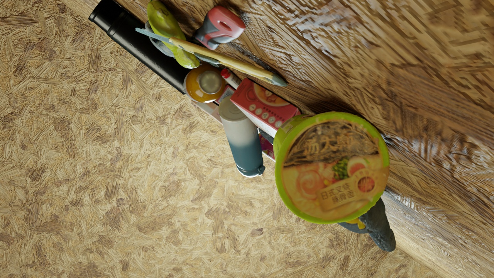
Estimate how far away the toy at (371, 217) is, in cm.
62.7
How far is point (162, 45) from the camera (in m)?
0.545
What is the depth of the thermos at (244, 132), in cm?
70.9
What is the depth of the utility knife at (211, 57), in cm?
41.3
